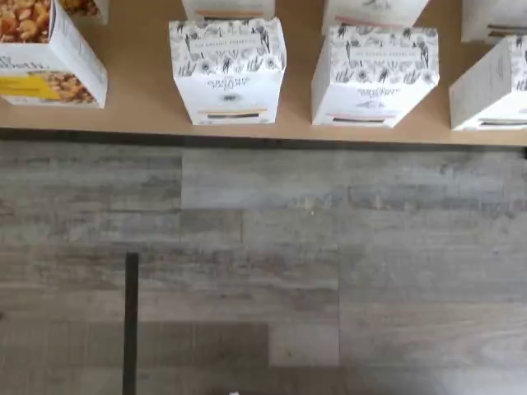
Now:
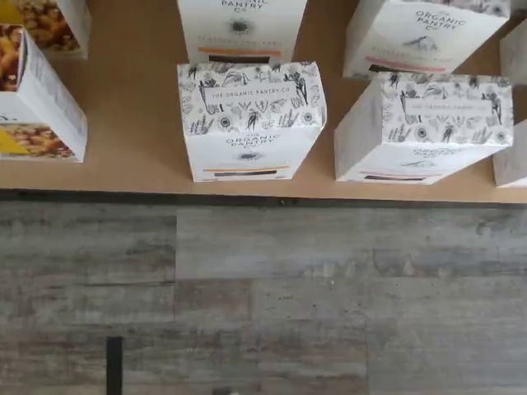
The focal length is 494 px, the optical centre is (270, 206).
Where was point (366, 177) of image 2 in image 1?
[333, 119]
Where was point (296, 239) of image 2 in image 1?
[282, 176]
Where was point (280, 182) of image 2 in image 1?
[266, 125]
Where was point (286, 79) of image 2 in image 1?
[253, 32]
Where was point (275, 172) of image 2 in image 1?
[257, 115]
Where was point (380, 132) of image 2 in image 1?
[329, 75]
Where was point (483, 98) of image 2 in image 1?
[414, 46]
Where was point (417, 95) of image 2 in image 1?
[359, 44]
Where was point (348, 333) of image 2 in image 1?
[324, 255]
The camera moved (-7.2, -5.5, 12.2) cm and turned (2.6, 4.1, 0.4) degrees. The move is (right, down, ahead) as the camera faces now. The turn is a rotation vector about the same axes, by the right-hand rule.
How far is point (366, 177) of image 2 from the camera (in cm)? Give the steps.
Match in image 1: (333, 119)
Lens distortion: small
Without the rotation = (333, 119) rotated by (-2.6, -4.1, -0.4) degrees = (297, 142)
Shift in x = 297 - 366 = -69 px
Pixels from centre = 297 - 270 = 27 px
Depth = (focal length · move right - pixels from centre · move ahead) / shift = (494 · (-7.2) - 27 · 12.2) / (-69) = (-3556.8 - 329.4) / (-69) = -3886.2 / (-69) = 56.3 cm
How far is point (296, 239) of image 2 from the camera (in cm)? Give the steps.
Match in image 1: (282, 176)
Lens distortion: small
Without the rotation = (282, 176) rotated by (-2.6, -4.1, -0.4) degrees = (247, 198)
Shift in x = 247 - 296 = -49 px
Pixels from centre = 247 - 270 = -23 px
Depth = (focal length · move right - pixels from centre · move ahead) / shift = (494 · (-7.2) - (-23) · 12.2) / (-49) = (-3556.8 - (-280.6)) / (-49) = -3276.2 / (-49) = 66.9 cm
